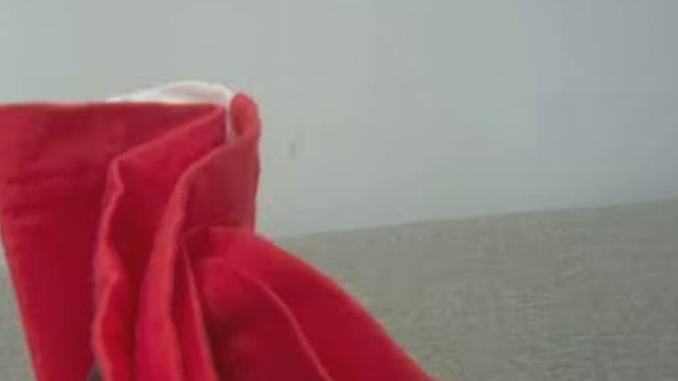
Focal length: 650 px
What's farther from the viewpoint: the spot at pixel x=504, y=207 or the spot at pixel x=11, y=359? The spot at pixel x=504, y=207
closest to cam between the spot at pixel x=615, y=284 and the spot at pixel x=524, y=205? The spot at pixel x=615, y=284
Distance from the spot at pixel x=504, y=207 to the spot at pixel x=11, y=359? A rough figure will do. 359 millimeters
